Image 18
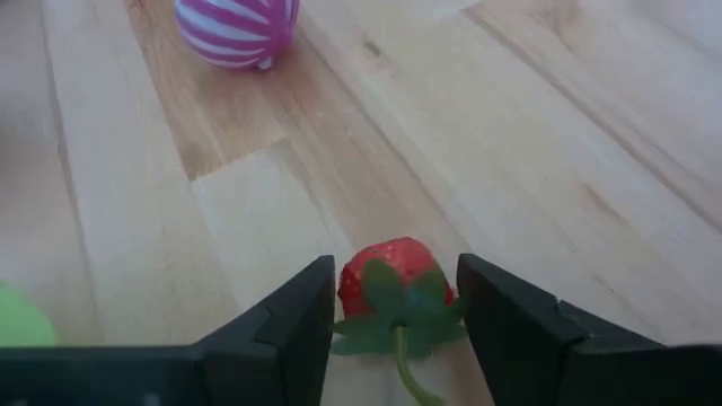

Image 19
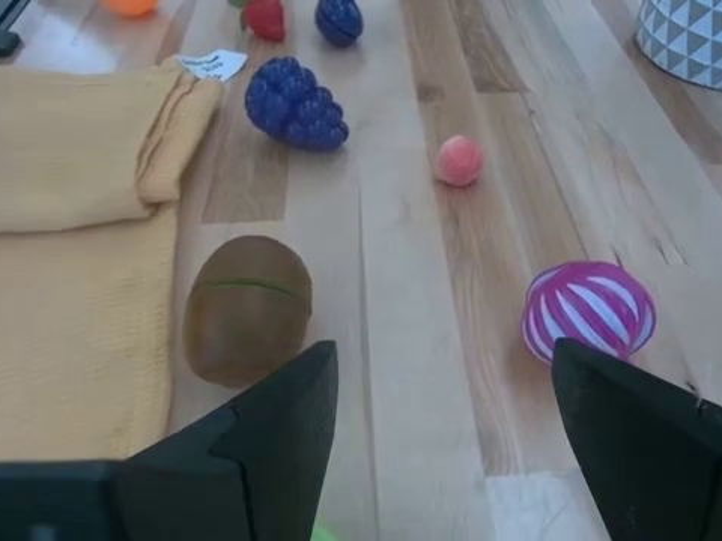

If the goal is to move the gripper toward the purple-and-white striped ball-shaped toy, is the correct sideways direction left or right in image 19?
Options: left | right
right
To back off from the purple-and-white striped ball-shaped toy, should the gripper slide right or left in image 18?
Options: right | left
right
